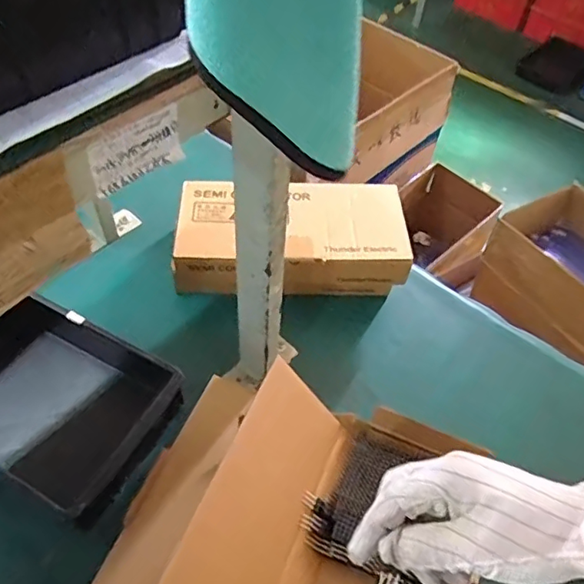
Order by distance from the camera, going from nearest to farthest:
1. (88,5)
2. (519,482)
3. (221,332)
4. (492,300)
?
(519,482) → (88,5) → (221,332) → (492,300)

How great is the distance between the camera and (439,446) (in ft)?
2.126

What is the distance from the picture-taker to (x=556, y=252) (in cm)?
130.4

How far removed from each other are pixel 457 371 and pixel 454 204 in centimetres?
104.4

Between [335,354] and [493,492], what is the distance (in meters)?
0.492

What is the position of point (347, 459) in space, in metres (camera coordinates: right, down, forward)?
(0.067, 0.201, 0.657)

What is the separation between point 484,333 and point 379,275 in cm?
19.5

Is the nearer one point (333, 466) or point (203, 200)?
point (333, 466)

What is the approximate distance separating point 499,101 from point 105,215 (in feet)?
7.435

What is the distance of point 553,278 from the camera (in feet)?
3.649

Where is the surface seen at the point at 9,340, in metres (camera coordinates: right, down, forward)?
(-0.400, 0.069, 0.775)

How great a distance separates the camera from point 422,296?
863 mm

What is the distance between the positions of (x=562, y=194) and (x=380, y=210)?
638mm

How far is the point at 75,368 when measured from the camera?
0.758 meters

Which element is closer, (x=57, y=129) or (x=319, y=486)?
(x=57, y=129)

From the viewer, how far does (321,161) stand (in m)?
0.280

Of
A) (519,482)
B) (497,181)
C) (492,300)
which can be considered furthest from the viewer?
(497,181)

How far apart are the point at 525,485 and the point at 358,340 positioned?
50.3 cm

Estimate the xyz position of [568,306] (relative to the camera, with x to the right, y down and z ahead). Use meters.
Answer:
(0.560, 0.029, 1.110)

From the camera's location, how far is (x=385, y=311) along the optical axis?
84.7 centimetres

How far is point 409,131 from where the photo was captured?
1492mm

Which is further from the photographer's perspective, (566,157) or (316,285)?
(566,157)

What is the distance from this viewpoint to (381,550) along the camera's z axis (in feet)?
1.102
